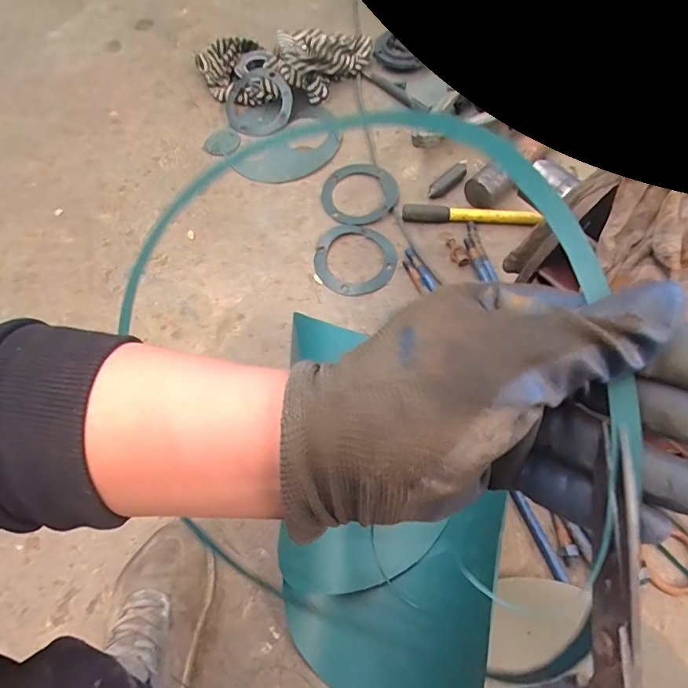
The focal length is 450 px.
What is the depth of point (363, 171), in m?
0.89
